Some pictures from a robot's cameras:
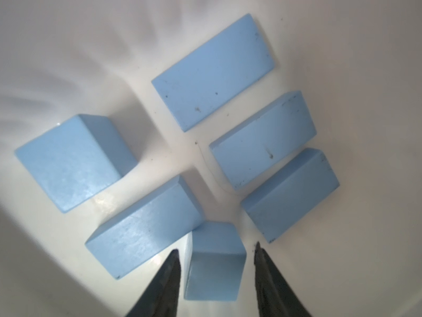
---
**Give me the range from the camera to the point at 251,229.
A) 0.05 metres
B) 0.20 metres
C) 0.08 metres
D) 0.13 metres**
D

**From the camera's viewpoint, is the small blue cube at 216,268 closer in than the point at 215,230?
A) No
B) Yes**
B

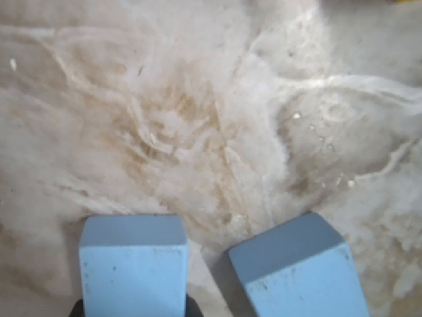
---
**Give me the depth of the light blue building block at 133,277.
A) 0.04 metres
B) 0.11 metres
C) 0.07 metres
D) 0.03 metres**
C

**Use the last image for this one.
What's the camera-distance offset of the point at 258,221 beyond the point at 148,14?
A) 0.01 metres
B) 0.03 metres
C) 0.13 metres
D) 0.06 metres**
B

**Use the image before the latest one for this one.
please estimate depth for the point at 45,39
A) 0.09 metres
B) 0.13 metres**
A

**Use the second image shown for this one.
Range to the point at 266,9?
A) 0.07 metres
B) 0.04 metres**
A

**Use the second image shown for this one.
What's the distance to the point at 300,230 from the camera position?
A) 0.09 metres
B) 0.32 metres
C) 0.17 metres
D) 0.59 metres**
A

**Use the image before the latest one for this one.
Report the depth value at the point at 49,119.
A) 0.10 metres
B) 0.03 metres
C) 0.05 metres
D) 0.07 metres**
A

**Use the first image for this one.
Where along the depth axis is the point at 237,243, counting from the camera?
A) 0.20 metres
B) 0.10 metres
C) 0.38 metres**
B

